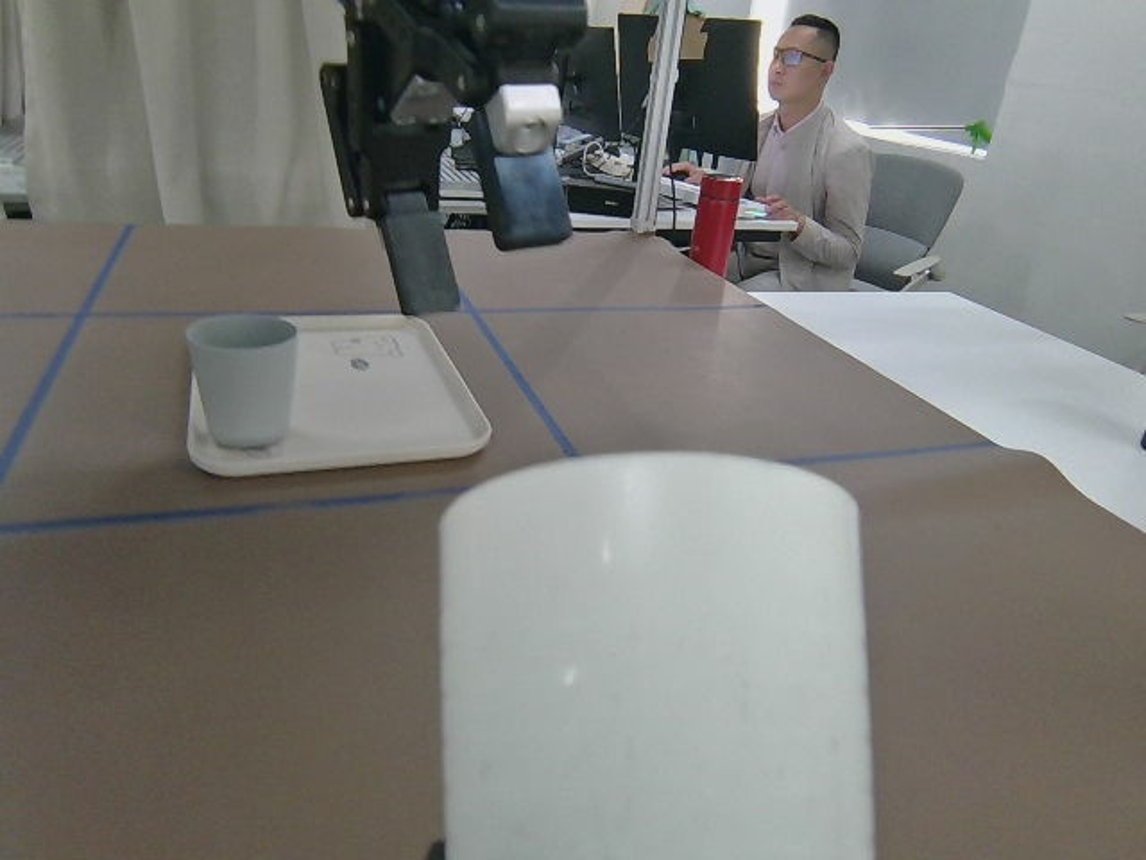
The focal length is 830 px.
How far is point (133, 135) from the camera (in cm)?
163.4
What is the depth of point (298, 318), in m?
0.86
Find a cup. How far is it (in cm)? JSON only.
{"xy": [244, 353], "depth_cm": 56.6}
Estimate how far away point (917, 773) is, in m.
0.40
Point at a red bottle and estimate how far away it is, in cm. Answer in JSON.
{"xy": [713, 228], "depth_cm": 128.5}
